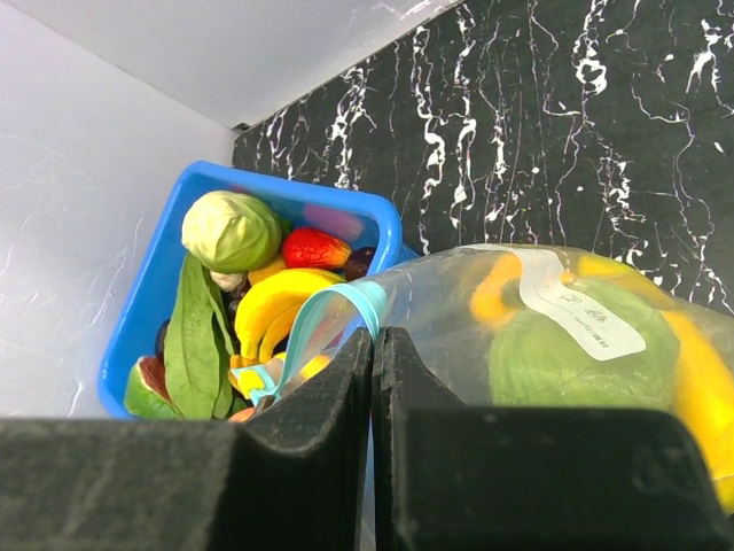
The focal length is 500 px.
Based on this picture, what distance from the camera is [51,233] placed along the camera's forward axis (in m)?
0.633

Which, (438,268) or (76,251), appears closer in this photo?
(438,268)

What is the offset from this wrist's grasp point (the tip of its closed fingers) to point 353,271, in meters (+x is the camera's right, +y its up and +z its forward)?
(-0.015, 0.023, 0.339)

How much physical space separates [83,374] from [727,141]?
70.5cm

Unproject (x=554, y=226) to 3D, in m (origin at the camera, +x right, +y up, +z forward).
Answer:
(0.160, 0.042, 0.413)

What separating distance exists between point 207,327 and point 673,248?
45.2cm

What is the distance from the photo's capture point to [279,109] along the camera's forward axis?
0.810 m

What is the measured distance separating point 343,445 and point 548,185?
1.302ft

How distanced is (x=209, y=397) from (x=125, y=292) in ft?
0.846

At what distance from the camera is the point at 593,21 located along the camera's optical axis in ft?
1.458

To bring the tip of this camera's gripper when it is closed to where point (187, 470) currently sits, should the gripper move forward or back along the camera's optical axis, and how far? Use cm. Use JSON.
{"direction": "back", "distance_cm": 11.4}

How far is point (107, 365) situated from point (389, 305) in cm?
56.2

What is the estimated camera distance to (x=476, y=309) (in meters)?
0.188

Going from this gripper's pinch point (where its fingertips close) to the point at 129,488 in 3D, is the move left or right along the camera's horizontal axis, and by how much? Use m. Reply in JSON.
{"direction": "left", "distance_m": 0.018}

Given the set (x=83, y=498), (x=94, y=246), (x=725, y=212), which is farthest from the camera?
(x=94, y=246)

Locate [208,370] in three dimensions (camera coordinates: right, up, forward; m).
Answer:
(-0.162, -0.098, 0.524)

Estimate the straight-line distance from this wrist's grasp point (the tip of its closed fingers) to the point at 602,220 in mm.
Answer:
309

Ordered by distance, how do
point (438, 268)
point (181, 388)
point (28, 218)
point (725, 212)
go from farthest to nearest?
point (28, 218) → point (181, 388) → point (725, 212) → point (438, 268)

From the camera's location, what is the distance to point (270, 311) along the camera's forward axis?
0.521 m

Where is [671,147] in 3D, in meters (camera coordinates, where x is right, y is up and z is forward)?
(0.235, 0.099, 0.365)

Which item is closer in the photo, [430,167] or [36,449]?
[36,449]

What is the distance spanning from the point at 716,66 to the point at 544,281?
0.962 ft

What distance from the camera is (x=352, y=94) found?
66.1 centimetres

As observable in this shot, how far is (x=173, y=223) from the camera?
2.047ft

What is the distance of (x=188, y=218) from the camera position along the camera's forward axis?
0.523m

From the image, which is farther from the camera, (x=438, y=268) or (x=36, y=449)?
(x=438, y=268)

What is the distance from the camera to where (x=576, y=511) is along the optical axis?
0.095ft
